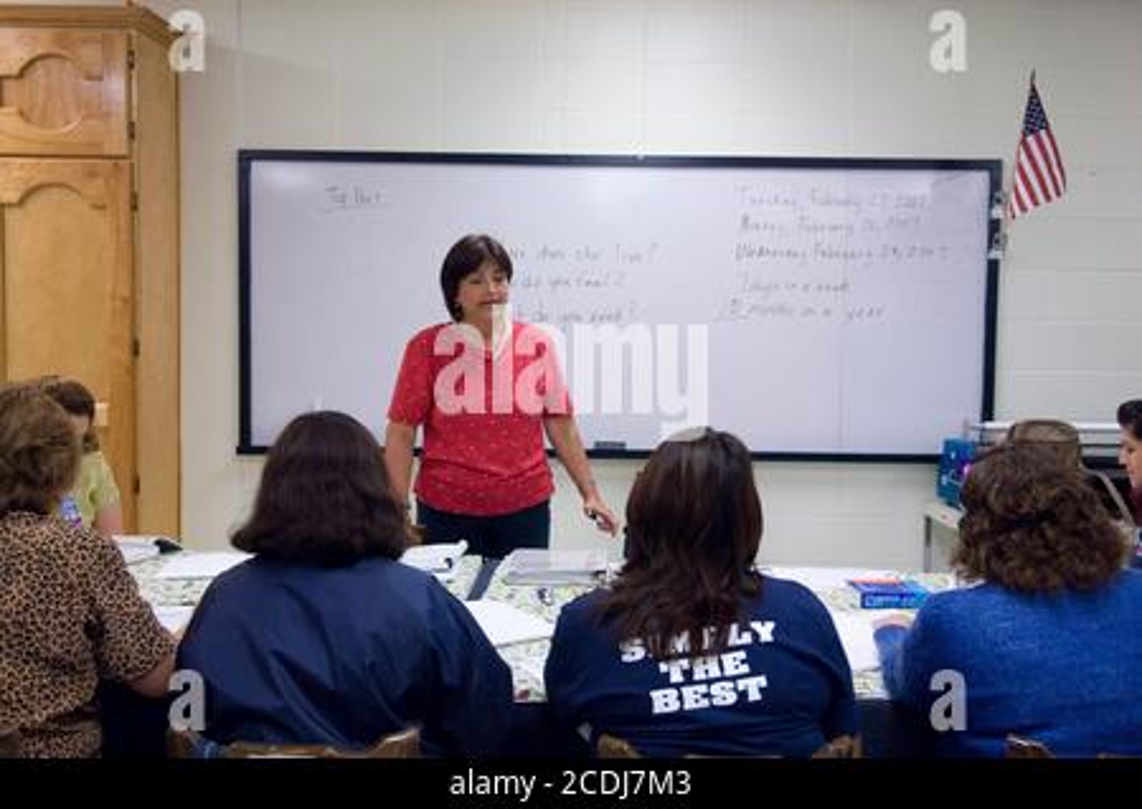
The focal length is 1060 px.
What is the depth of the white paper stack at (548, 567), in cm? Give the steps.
Endpoints: (500, 566), (609, 566)
Real size ≈ 24.1 cm
Size in the image = 609 − 500 = 109 px
Distance from the camera = focal length × real size / size in the image = 1060 × 24.1 / 109 = 234.4 cm
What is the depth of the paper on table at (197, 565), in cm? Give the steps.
Endpoints: (164, 563), (250, 557)
Real size ≈ 19.2 cm
Size in the image = √((250 − 164)² + (563 − 557)²) = 86 px
Distance from the camera = focal length × real size / size in the image = 1060 × 19.2 / 86 = 236.7 cm
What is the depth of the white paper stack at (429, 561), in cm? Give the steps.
Endpoints: (401, 558), (462, 558)
Real size ≈ 14.0 cm
Size in the image = 462 − 401 = 61 px
Distance from the camera = focal length × real size / size in the image = 1060 × 14.0 / 61 = 243.3 cm
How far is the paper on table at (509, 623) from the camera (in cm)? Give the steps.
Endpoints: (464, 604), (552, 634)
Real size ≈ 17.0 cm
Size in the image = √((552 − 464)² + (634 − 604)²) = 93 px
Distance from the camera = focal length × real size / size in the image = 1060 × 17.0 / 93 = 193.8 cm
